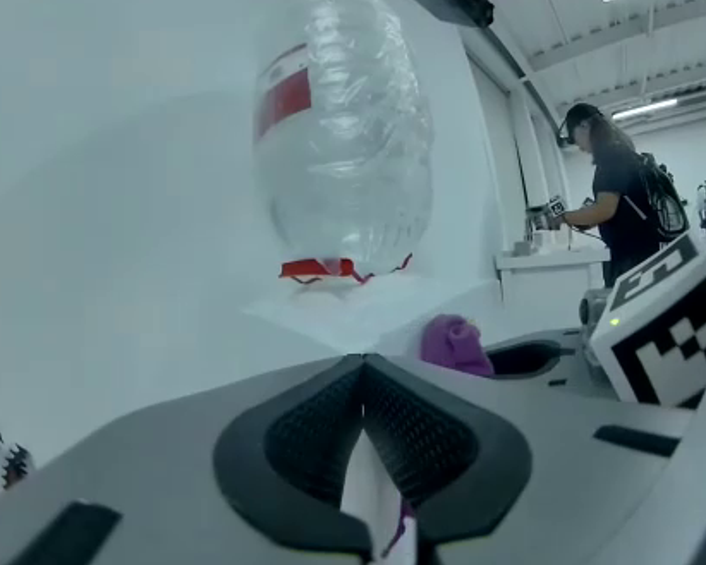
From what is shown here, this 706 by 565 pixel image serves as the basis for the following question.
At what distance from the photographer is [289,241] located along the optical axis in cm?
31.2

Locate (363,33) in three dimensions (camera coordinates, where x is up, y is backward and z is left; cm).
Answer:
(32.2, -24.1, -1.2)

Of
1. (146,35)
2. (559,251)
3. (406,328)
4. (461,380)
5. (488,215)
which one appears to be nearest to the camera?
(461,380)

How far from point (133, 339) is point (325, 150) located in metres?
0.43

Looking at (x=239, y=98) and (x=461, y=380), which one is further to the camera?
(x=239, y=98)

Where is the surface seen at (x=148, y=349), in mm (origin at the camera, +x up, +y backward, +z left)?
(-129, -385, 343)

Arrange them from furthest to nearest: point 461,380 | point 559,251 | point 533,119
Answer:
point 533,119
point 559,251
point 461,380

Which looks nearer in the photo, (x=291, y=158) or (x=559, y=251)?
(x=291, y=158)

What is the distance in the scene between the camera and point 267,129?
28.7 cm

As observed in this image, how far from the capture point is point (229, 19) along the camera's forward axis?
400 mm

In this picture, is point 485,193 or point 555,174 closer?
point 485,193

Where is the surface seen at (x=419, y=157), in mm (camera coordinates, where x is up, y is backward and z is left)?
(154, -290, -84)

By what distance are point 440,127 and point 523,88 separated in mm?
2807

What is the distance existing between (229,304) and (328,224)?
0.30m

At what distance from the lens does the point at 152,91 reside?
0.34 metres

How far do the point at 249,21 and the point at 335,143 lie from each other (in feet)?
1.95

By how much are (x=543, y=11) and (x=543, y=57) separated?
29.69 inches

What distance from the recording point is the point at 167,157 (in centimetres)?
38.0

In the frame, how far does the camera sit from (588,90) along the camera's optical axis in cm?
235.6

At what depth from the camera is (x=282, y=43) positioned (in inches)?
10.02

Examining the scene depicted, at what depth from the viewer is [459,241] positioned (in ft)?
3.38

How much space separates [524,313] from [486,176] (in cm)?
78.3

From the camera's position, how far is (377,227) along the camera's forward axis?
0.29m
